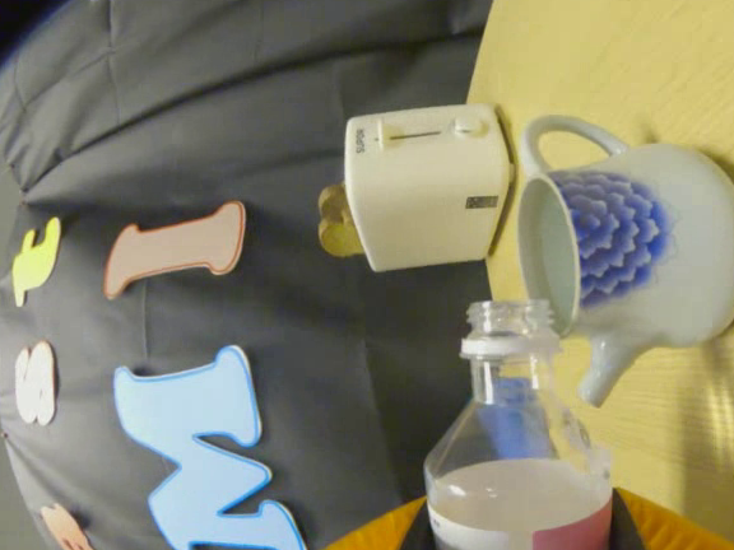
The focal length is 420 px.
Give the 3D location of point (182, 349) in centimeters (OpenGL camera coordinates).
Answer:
(-31.8, -12.3, -62.6)

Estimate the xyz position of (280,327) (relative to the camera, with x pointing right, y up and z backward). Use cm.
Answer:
(-13.3, -8.5, -60.4)

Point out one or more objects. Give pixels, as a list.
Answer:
- clear water bottle (521,546)
- white teapot (663,242)

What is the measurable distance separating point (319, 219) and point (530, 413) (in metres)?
0.591

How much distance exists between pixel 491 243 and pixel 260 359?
15.05 inches

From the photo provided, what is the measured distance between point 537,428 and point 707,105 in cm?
16.5

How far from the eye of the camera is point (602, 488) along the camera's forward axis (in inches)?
3.33

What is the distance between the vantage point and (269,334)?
0.602 meters

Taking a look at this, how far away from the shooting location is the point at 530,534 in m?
0.079

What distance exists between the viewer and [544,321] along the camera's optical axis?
0.360ft

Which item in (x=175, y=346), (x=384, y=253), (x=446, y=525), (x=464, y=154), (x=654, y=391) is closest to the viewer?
(x=446, y=525)

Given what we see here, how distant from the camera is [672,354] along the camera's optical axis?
0.542 ft

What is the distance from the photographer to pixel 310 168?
70.2 centimetres

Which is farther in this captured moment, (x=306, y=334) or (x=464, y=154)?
(x=306, y=334)

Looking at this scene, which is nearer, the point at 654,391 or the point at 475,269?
the point at 654,391

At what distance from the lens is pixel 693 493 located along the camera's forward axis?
0.137m

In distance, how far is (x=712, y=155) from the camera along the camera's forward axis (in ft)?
0.384

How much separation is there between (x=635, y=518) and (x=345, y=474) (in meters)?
0.512
